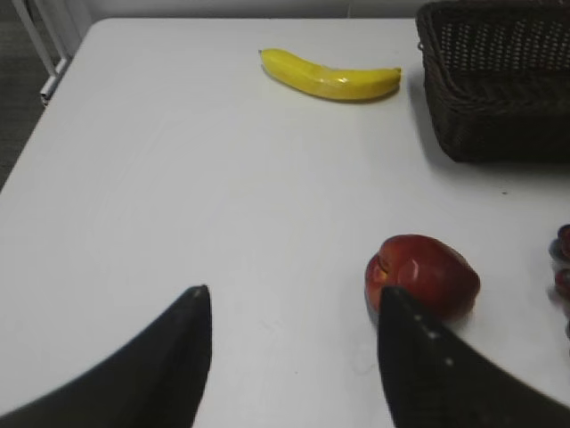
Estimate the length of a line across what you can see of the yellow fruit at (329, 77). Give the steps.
True size ≈ 16.9 cm
Endpoints: (265, 67), (396, 88)
Size in the image = √((396 − 265)² + (88 − 67)²) = 133 px
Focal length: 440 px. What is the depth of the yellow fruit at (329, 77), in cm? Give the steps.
Depth = focal length × true size / size in the image = 440 × 16.9 / 133 = 55.9 cm
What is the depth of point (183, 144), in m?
0.502
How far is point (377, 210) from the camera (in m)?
0.442
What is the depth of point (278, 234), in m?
0.426
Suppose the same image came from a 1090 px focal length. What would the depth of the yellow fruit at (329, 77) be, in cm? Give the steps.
Depth = focal length × true size / size in the image = 1090 × 16.9 / 133 = 138.5 cm
